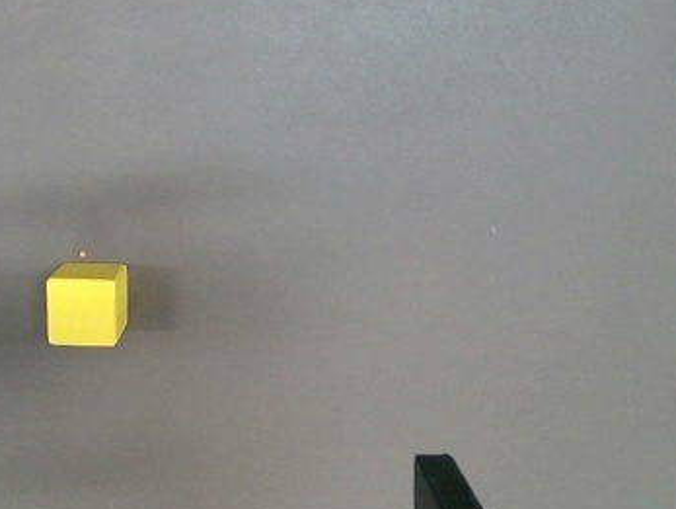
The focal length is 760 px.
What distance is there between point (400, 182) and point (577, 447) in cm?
25.4

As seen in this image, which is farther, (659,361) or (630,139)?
(659,361)

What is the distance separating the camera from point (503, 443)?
62.2 cm

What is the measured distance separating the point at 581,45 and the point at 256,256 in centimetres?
28.1

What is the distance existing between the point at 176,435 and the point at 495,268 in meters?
0.28

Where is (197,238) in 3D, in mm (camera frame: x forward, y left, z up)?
(562, 106, 12)

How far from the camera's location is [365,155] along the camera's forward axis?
0.56 meters

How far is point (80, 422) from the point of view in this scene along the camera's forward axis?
587mm

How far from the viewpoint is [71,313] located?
0.51 m

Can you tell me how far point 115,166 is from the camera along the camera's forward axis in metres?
0.54

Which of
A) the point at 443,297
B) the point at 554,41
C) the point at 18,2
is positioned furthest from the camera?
the point at 443,297

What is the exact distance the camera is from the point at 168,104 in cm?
53.7

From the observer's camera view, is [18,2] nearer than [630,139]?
Yes

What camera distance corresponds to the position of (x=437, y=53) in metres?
0.55

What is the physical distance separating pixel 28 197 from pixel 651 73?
467 mm

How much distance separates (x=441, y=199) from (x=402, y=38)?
122 mm

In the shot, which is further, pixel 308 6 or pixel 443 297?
pixel 443 297

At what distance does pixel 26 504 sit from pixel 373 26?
463 mm

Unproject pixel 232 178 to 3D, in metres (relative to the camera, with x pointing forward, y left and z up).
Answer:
(0.554, 0.078, 0.057)

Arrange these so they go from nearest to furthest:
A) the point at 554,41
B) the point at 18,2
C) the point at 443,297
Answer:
the point at 18,2 < the point at 554,41 < the point at 443,297

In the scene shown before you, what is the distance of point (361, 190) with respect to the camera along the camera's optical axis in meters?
0.56

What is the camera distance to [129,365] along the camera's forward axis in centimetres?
58.0

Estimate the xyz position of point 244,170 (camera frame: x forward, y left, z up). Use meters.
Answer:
(0.554, 0.070, 0.062)
